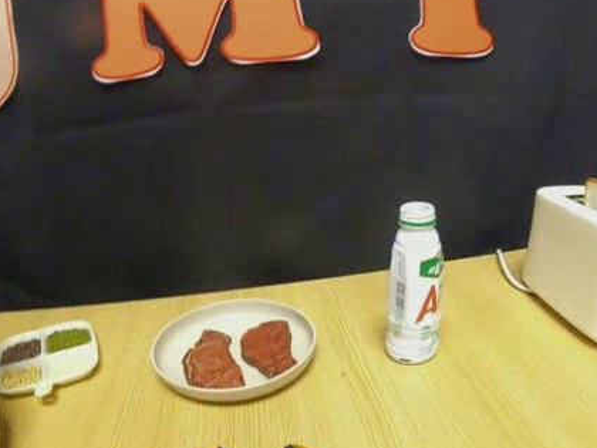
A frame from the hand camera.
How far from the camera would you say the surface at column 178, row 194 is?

approximately 74.3 centimeters

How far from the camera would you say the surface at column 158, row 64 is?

approximately 66.1 centimeters

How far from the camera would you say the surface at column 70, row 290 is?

approximately 80.2 centimeters

